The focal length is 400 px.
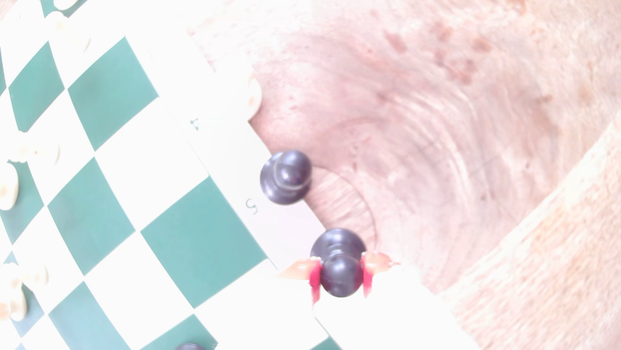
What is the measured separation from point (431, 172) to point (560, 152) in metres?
0.068

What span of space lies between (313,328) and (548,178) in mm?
118

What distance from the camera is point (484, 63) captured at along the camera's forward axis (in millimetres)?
151

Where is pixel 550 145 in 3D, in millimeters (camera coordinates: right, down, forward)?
(101, -17, 152)

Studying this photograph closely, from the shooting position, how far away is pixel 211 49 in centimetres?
14.1

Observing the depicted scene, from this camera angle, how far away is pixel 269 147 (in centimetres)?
14.2

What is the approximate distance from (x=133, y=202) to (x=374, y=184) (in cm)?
9.2

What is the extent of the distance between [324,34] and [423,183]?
0.224ft

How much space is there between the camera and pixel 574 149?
153mm

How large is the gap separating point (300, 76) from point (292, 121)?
0.017 m

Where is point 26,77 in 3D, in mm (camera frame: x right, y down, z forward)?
(-149, -53, 132)

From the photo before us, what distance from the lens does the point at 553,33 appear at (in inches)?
6.13

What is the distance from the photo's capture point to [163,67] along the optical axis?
0.139 meters

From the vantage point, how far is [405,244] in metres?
0.144

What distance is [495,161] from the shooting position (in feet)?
0.489

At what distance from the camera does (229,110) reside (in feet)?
0.459

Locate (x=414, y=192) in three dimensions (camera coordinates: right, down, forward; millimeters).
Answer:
(33, 4, 145)

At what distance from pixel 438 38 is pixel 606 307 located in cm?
16.9
